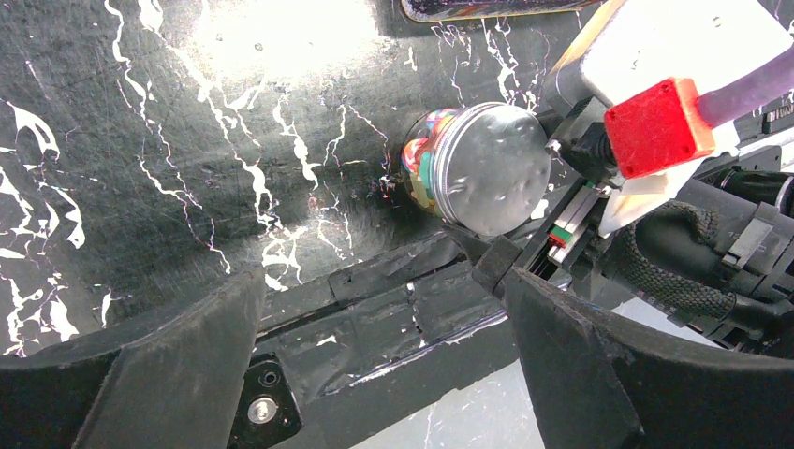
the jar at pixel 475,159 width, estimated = 10.1 cm
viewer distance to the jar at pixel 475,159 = 24.3 cm
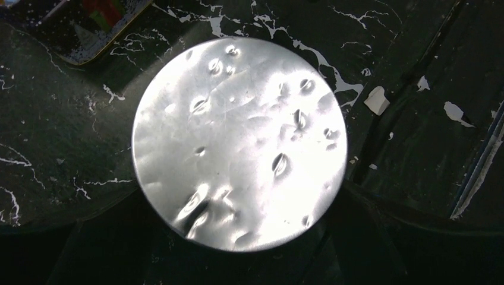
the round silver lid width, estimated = 8.0 cm
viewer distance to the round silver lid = 9.5 cm
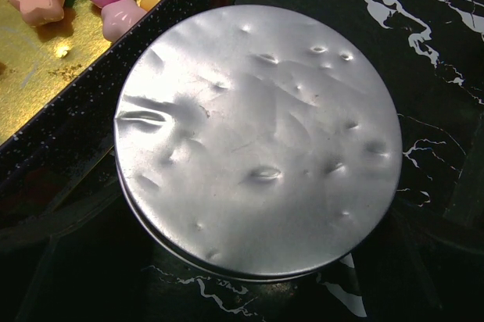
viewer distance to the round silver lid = 9.1 cm
